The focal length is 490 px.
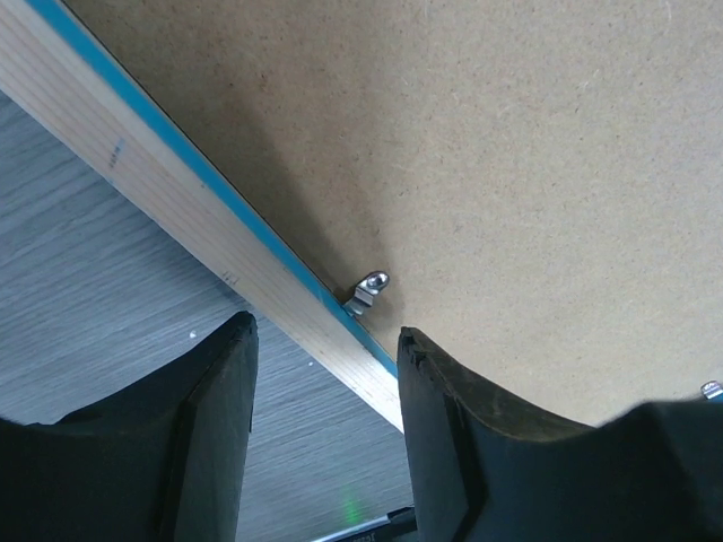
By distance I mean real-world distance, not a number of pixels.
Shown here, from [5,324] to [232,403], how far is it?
0.081 metres

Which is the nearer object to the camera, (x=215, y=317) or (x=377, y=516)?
(x=215, y=317)

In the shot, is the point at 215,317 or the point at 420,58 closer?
the point at 420,58

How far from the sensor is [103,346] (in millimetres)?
151

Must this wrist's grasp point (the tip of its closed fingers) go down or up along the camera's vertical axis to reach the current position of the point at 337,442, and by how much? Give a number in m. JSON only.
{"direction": "down", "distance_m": 0.062}

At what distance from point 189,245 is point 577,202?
0.358ft

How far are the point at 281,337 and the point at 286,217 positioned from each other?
0.175 feet

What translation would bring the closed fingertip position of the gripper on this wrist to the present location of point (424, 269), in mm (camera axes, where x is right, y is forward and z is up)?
(30, 3, 19)

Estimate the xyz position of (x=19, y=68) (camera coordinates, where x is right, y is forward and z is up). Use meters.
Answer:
(-0.063, 0.085, 0.037)

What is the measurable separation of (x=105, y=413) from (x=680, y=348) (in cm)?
22.5

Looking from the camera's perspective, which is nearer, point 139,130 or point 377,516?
point 139,130

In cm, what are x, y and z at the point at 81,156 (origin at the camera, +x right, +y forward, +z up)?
(-5.8, 9.7, 2.4)

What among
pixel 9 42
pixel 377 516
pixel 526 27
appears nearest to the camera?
pixel 9 42

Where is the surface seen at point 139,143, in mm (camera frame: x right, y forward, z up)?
(-46, 98, 26)

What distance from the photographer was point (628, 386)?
231 millimetres

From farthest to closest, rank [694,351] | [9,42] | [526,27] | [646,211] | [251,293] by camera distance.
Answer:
[694,351] > [646,211] > [251,293] > [526,27] > [9,42]

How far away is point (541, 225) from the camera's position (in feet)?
0.487

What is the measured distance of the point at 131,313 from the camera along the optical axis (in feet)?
0.472

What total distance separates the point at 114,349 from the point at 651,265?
0.597 ft

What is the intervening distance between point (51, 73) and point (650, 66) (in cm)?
13.0

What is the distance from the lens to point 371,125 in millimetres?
115

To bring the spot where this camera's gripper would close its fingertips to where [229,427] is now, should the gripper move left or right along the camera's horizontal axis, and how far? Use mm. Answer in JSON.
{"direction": "left", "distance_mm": 19}

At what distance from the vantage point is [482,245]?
150mm

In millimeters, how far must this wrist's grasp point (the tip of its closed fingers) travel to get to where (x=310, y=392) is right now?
56

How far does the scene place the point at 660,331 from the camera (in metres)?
0.201

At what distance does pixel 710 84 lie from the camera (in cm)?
12.4

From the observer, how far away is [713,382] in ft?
0.791
